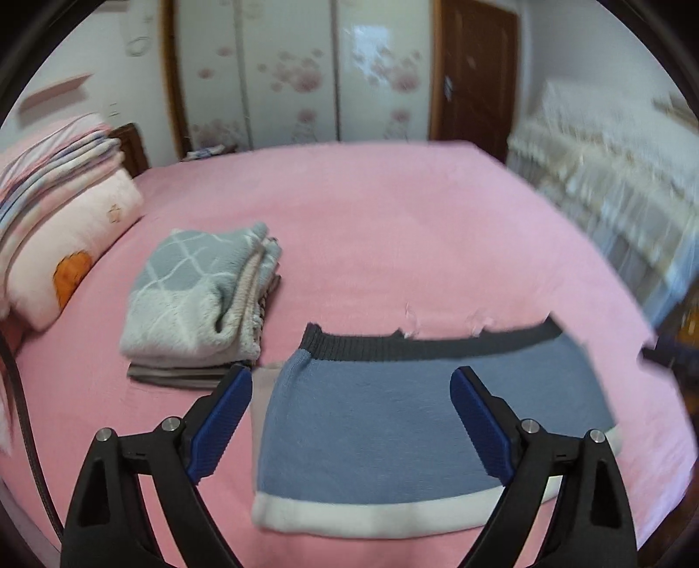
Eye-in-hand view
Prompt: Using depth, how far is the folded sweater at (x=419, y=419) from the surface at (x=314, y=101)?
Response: About 81.1 in.

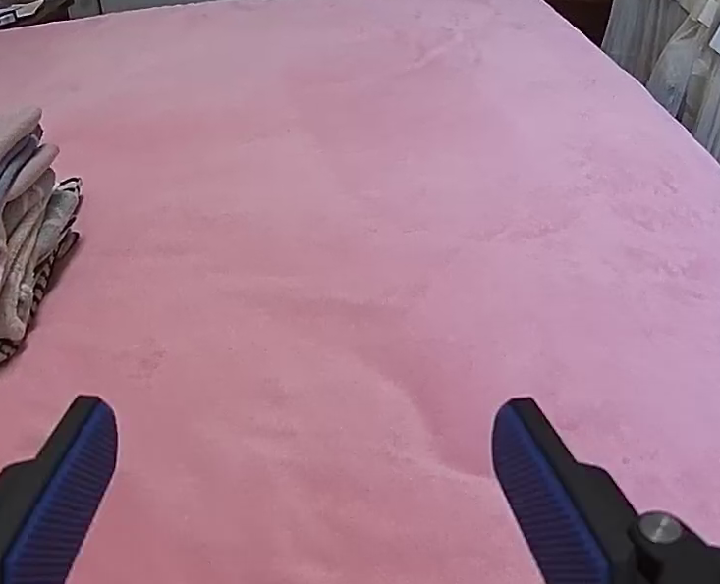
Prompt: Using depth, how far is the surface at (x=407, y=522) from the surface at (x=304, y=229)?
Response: About 13.8 in.

